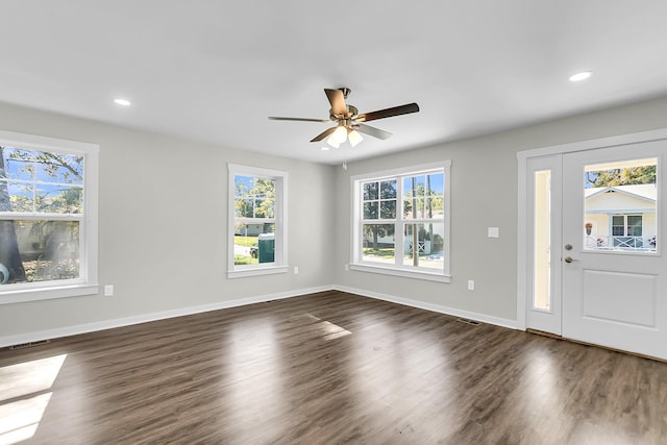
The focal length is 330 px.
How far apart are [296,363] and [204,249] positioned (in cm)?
254

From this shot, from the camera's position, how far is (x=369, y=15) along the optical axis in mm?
1906

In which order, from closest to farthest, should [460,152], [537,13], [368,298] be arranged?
[537,13]
[460,152]
[368,298]

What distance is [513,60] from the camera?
243 centimetres

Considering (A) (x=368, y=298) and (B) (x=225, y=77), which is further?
(A) (x=368, y=298)

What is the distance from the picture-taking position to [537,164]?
153 inches

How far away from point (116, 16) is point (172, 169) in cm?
278

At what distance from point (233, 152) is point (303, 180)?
141cm

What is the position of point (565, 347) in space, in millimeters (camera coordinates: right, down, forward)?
(2425, 1308, 3412)

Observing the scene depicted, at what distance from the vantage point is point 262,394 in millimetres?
2443

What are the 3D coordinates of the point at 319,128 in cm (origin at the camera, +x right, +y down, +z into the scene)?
(-18, -117, 406)

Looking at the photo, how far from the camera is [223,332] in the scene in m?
3.82

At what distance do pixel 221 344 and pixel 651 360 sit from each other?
4.21m

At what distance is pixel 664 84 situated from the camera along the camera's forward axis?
9.23 feet

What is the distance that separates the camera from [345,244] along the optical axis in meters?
6.34

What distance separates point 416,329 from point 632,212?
252cm

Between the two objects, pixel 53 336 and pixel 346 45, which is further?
pixel 53 336

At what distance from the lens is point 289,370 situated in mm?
2854

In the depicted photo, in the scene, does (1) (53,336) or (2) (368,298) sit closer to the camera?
(1) (53,336)

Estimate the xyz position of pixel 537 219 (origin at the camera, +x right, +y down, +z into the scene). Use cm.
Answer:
(244, -4, 390)

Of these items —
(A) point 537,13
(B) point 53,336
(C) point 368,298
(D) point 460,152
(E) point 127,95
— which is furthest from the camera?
(C) point 368,298

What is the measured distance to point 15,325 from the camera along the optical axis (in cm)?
342

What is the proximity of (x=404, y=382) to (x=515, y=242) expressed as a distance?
7.99 ft
